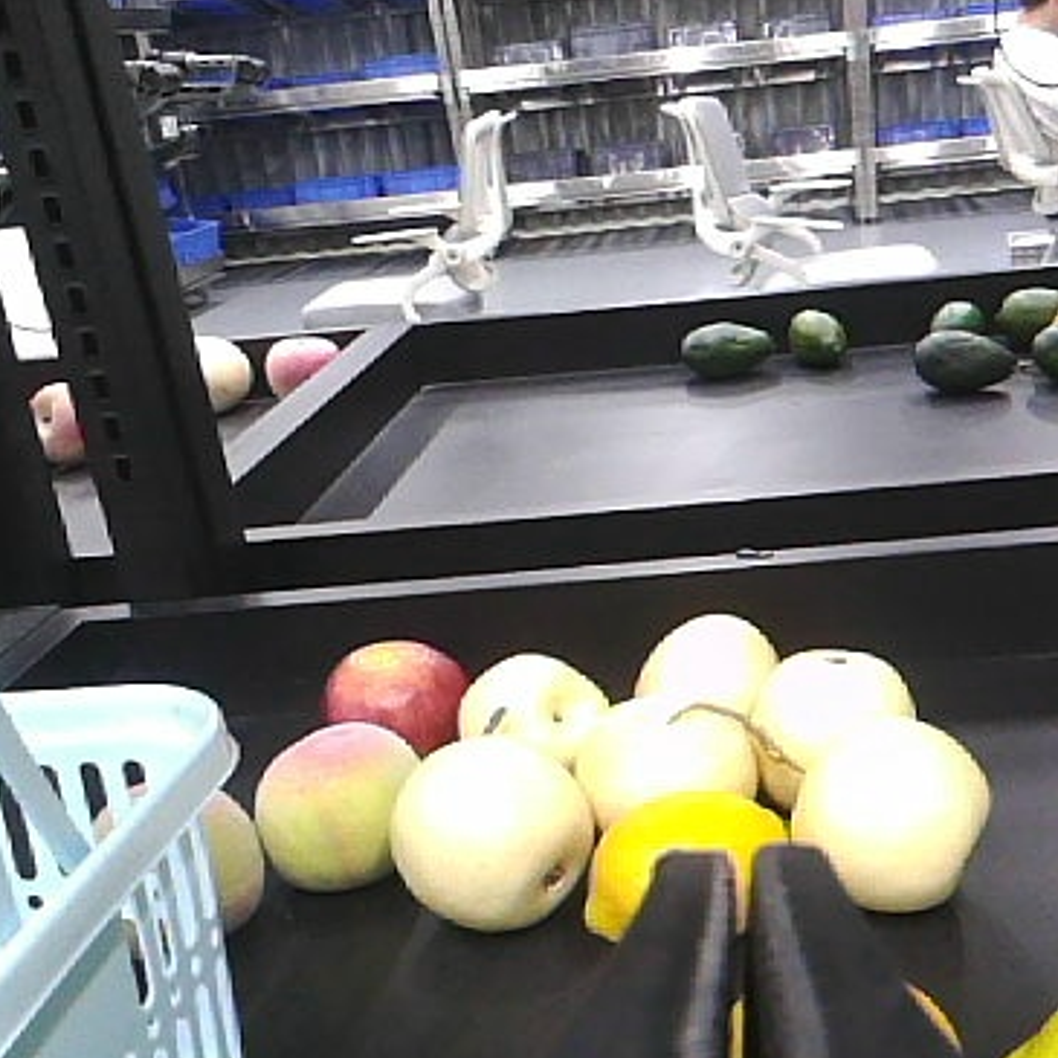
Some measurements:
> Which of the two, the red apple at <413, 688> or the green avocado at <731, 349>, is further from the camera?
the green avocado
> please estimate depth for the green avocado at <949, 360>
134.9 centimetres
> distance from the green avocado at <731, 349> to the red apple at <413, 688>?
84.0 centimetres
